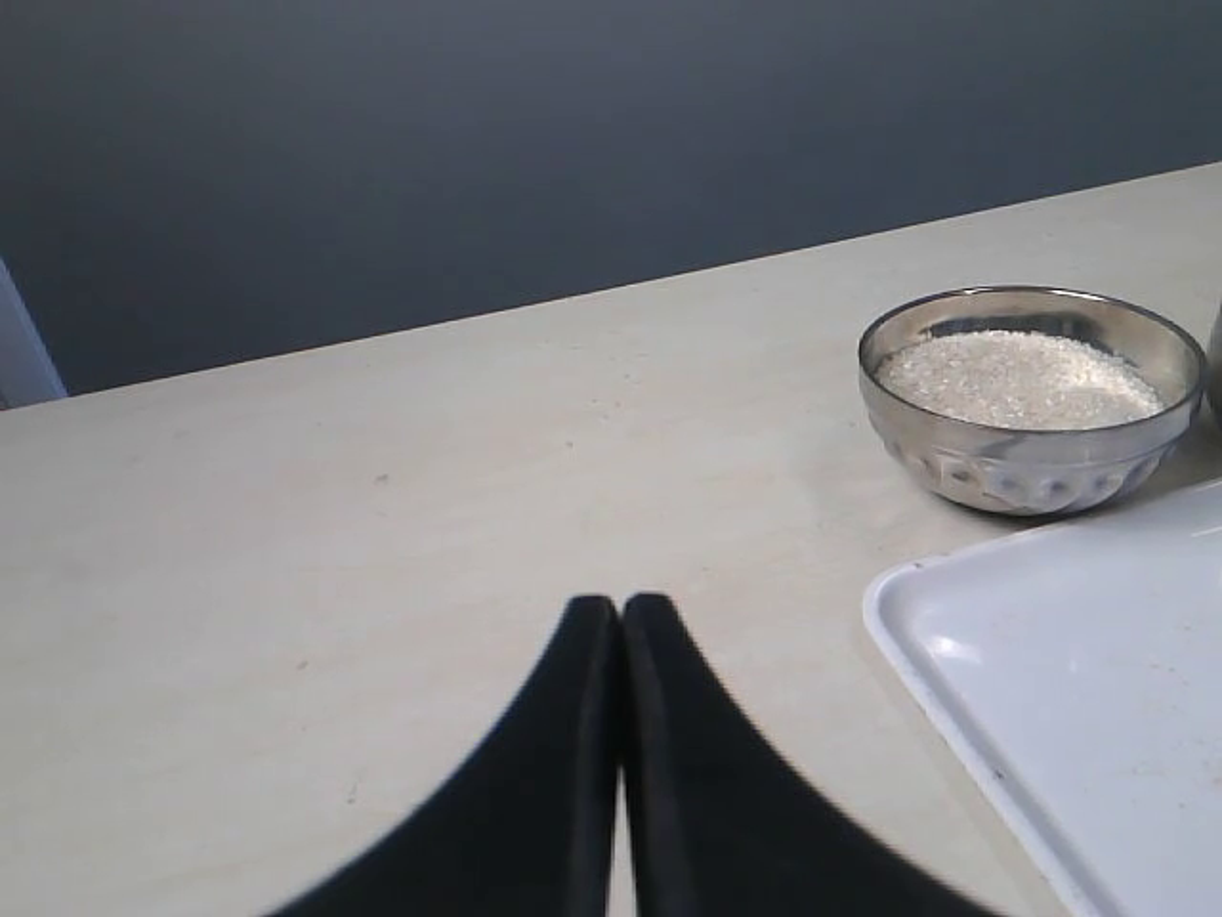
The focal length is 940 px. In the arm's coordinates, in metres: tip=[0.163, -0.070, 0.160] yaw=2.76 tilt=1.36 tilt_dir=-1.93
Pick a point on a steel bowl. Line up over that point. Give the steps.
Steel bowl: pixel (1030, 396)
Where the gripper would land: below the picture
Error right in the picture: about 0.191 m
Error up in the picture: about 0.309 m
Picture right, in the arm's axes = (cos(yaw), sin(yaw)) = (cos(2.76), sin(2.76)) = (-0.928, 0.372)
Picture up, in the arm's axes = (-sin(yaw), cos(yaw)) = (-0.372, -0.928)
Move = error right * picture right + error up * picture up = 0.191 * (-0.928, 0.372) + 0.309 * (-0.372, -0.928) = (-0.292, -0.216) m
Target = tip + move = (0.163, -0.070) + (-0.292, -0.216) = (-0.129, -0.286) m
Length of the move = sqrt((-0.292)^2 + (-0.216)^2) = 0.363 m
Lined up already (within 0.02 m)? 0.363 >= 0.02, so no
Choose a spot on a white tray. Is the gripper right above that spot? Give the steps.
White tray: pixel (1070, 709)
Where the gripper would land: below the picture
Error right in the picture: about 0.146 m
Error up in the picture: about 0.144 m
Picture right, in the arm's axes = (cos(yaw), sin(yaw)) = (cos(2.76), sin(2.76)) = (-0.928, 0.372)
Picture up, in the arm's axes = (-sin(yaw), cos(yaw)) = (-0.372, -0.928)
Move = error right * picture right + error up * picture up = 0.146 * (-0.928, 0.372) + 0.144 * (-0.372, -0.928) = (-0.189, -0.079) m
Target = tip + move = (0.163, -0.070) + (-0.189, -0.079) = (-0.026, -0.149) m
Length of the move = sqrt((-0.189)^2 + (-0.079)^2) = 0.205 m
Lined up (within 0.02 m)? 0.205 >= 0.02, so no
